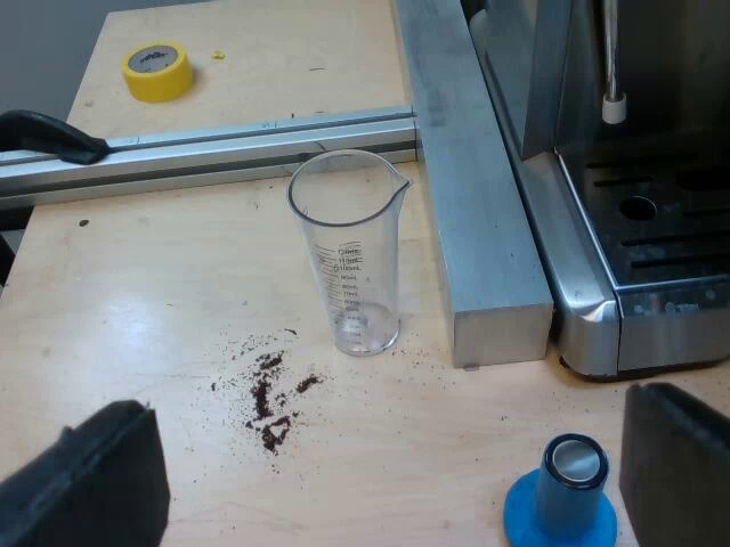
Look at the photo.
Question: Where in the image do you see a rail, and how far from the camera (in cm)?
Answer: [218, 141], 52 centimeters

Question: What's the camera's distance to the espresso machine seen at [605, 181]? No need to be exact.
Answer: 39 centimeters from the camera.

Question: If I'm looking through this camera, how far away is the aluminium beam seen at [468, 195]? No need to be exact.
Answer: 41 centimeters or so.

